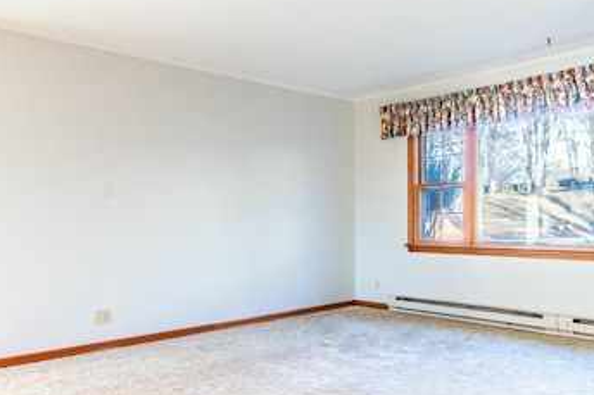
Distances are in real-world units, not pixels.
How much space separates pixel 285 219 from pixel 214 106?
136 centimetres

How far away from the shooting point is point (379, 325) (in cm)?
557

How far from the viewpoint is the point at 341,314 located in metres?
6.20

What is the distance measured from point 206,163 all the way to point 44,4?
196 cm

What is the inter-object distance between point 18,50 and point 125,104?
856 mm

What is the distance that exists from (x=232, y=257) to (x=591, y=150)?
337 centimetres

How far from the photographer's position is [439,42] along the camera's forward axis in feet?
15.7

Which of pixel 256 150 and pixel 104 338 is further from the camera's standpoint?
pixel 256 150

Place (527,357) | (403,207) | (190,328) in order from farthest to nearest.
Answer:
(403,207) → (190,328) → (527,357)

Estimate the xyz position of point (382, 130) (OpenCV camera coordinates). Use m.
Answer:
(0.96, -0.73, 6.58)

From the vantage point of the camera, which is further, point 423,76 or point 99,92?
point 423,76

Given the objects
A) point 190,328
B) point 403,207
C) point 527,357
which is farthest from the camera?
point 403,207

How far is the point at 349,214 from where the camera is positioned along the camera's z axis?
6.82 metres

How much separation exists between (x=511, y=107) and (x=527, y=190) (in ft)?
2.53

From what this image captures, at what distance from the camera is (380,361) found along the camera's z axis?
13.7 feet

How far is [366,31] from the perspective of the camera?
4518mm

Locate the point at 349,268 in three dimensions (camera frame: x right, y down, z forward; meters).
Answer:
(0.62, 0.84, 6.80)

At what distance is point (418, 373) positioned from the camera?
12.5ft

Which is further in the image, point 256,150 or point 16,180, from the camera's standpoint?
point 256,150

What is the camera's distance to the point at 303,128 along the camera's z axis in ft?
21.0

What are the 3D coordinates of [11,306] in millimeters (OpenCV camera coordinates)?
(-2060, 796, 4270)

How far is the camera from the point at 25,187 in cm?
439

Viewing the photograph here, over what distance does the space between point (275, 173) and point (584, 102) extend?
9.65ft
